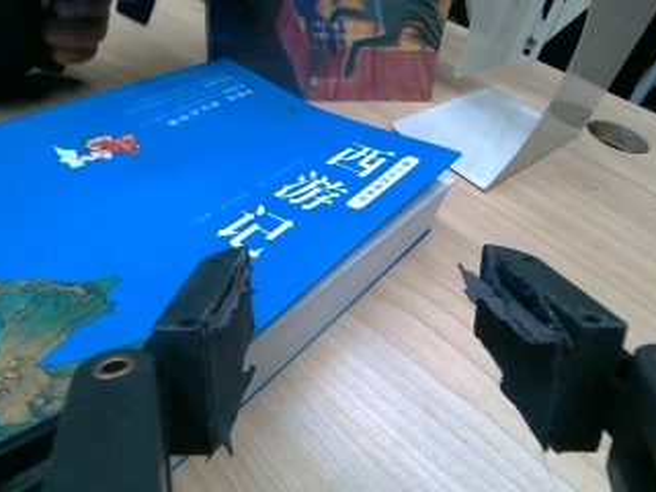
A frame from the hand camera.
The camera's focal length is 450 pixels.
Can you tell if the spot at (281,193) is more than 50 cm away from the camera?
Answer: No.
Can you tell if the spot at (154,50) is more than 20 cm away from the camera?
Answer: Yes.
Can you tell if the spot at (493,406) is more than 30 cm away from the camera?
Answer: No.
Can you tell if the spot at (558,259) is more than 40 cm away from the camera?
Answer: No.
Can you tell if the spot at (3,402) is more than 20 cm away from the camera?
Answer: No.
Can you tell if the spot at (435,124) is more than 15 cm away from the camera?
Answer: Yes.
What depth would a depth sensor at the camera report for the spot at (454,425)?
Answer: 16.6 cm.
